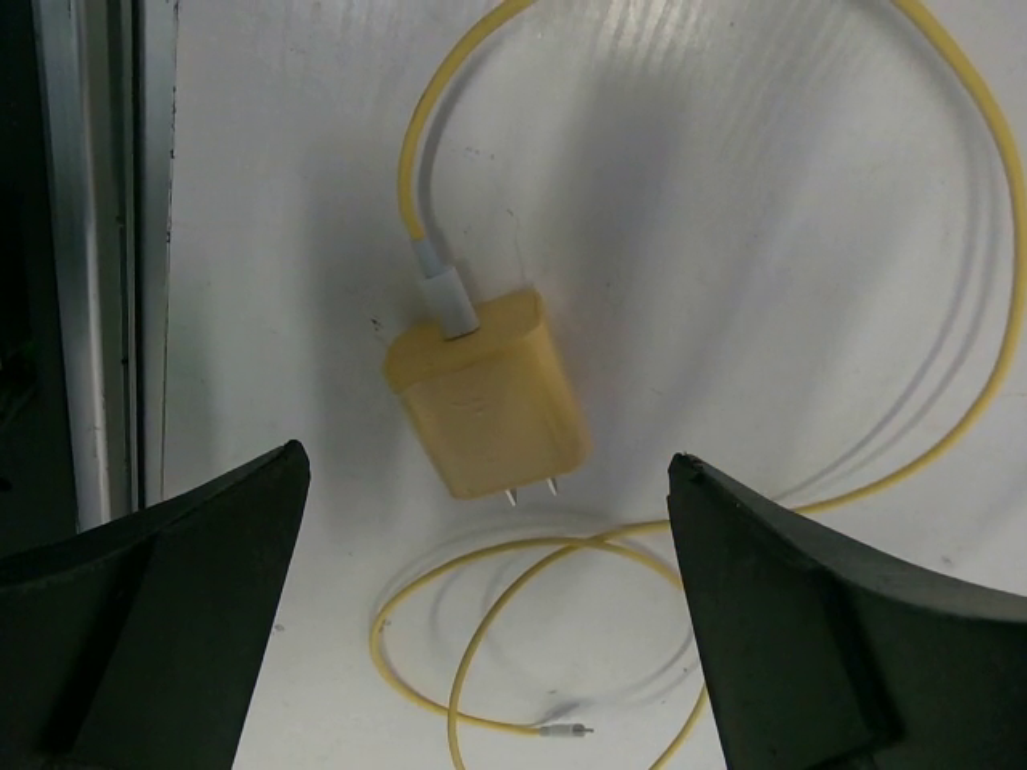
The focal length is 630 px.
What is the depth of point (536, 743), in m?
0.300
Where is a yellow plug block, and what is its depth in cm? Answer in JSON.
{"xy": [487, 397], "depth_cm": 15.1}
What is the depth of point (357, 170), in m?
0.149
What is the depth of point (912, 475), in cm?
20.5
